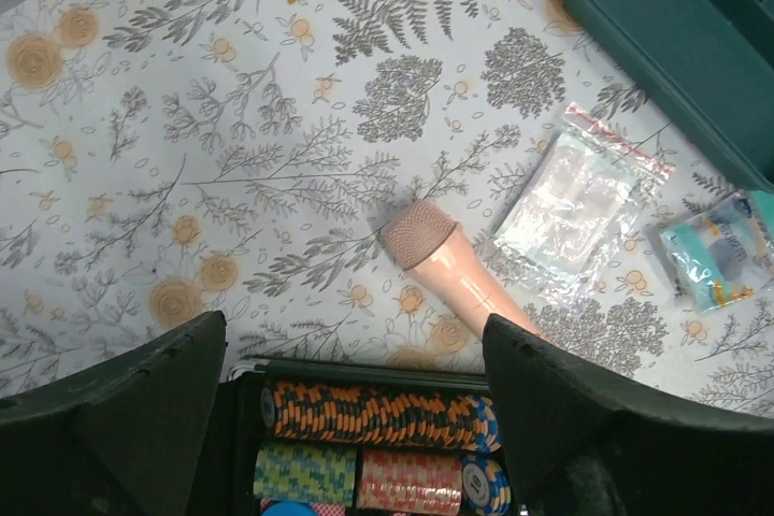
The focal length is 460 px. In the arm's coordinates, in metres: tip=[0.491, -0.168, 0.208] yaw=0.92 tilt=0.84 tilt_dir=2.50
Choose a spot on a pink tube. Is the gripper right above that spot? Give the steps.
Pink tube: at (442, 263)
Where the gripper would land: (355, 279)
Offset right in the image ≈ 0.055 m
Offset up in the image ≈ 0.013 m
Image right, in the arm's axes = (cos(yaw), sin(yaw)) = (cos(0.92), sin(0.92)) = (0.606, 0.796)
Image up, in the arm's axes = (-sin(yaw), cos(yaw)) = (-0.796, 0.606)
Move = offset right × image right + offset up × image up = 0.055 × (0.606, 0.796) + 0.013 × (-0.796, 0.606) = (0.023, 0.052) m
New position = tip + move = (0.491, -0.168) + (0.023, 0.052) = (0.514, -0.116) m
Length of the move = √(0.023² + 0.052²) = 0.057 m
Lined up (within 0.02 m)? 0.057 ≥ 0.02, so no
